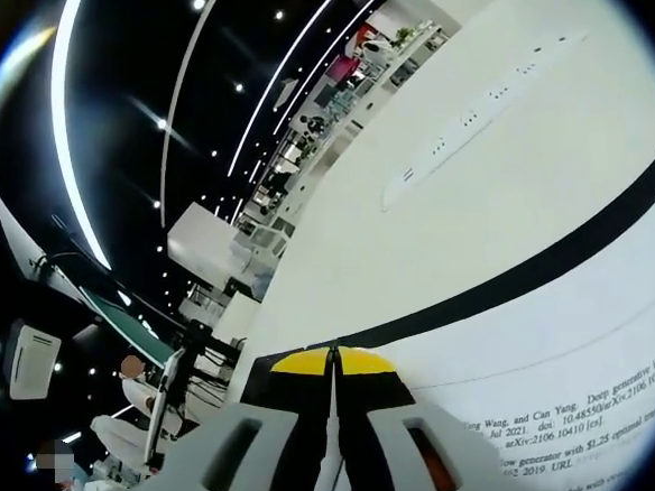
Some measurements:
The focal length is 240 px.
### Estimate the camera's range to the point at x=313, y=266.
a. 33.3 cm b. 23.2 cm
a.

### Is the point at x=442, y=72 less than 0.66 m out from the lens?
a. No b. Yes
b.

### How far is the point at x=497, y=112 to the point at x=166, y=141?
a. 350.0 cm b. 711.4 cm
a.

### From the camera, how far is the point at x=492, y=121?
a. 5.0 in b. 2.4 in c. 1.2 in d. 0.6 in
a.

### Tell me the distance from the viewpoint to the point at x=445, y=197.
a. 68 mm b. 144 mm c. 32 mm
b.

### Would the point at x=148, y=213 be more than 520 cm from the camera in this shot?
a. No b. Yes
a.

